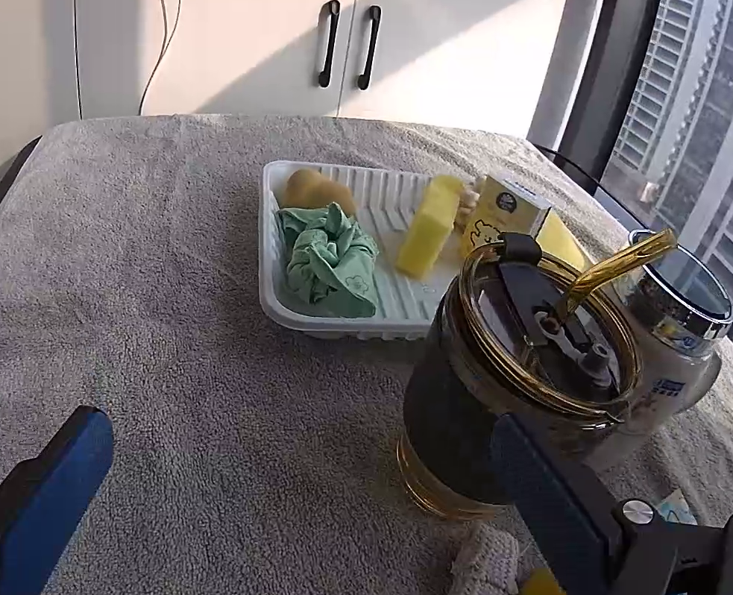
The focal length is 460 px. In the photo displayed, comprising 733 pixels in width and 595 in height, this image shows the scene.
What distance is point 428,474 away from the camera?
7.25 inches

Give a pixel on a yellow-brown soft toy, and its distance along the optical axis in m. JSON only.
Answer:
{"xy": [315, 189], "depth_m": 0.350}

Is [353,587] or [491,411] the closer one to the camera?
[491,411]

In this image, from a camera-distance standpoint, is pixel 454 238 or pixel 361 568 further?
pixel 454 238

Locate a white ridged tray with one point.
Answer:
[341, 318]

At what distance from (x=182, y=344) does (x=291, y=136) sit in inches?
13.08

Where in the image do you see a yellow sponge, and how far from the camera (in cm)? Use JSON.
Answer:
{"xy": [426, 237], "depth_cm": 31.8}

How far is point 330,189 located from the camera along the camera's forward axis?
353mm

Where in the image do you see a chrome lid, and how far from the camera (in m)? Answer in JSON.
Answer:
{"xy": [676, 342], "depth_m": 0.185}

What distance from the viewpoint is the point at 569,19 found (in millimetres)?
662

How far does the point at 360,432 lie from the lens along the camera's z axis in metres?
0.236

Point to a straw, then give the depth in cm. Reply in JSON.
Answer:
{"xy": [618, 268], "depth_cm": 14.4}

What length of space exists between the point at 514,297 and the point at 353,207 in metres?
0.214

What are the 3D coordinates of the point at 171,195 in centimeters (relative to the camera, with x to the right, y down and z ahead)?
(-16.4, -8.7, 36.0)

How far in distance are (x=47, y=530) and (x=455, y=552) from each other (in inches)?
7.22

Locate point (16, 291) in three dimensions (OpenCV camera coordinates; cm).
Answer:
(-23.1, -0.2, 24.1)

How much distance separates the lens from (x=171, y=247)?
312 millimetres

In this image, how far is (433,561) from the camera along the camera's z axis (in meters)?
0.188

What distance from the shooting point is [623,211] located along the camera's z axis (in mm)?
586

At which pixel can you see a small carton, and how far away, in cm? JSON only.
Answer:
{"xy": [505, 211], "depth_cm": 32.9}

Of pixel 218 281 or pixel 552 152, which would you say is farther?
pixel 552 152

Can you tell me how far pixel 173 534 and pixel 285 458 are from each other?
6.7cm

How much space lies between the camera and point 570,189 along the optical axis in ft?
1.869
